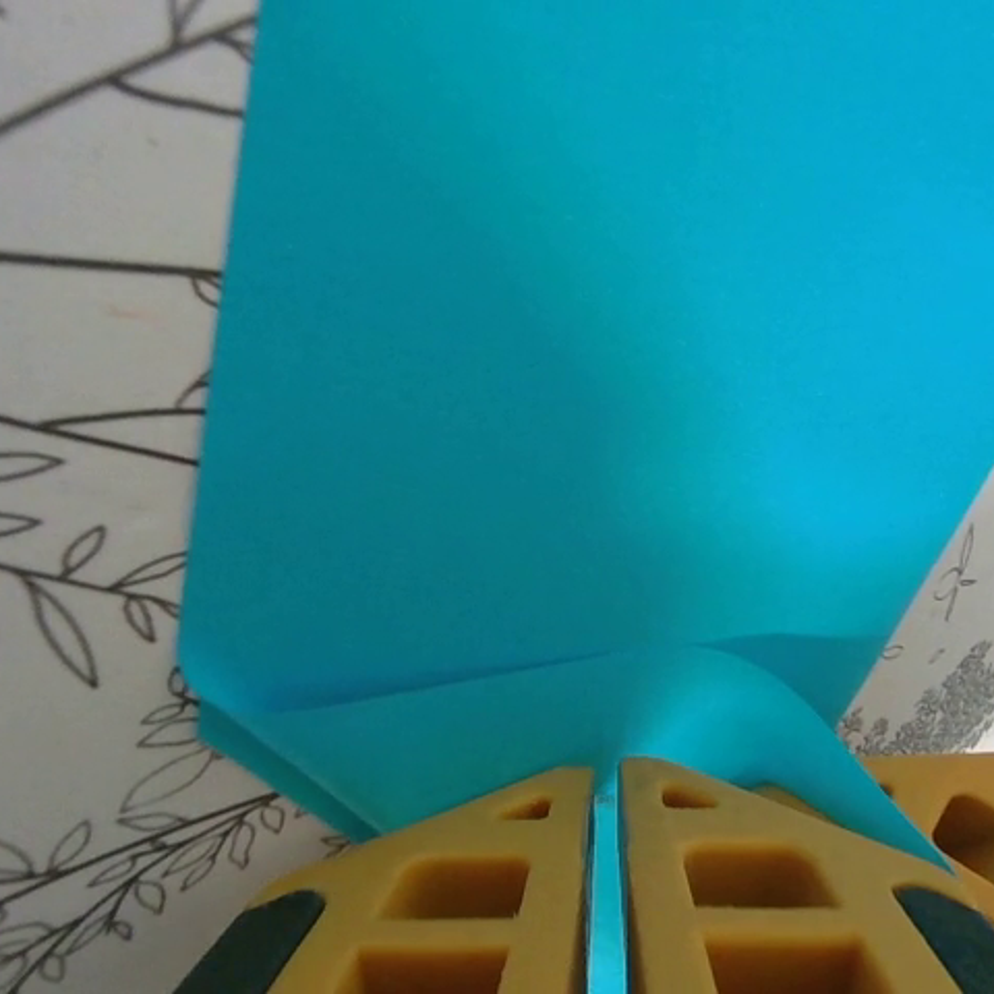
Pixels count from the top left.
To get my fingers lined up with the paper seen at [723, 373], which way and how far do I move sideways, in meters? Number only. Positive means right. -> 0.011
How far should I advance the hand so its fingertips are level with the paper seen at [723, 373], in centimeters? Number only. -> 0.8
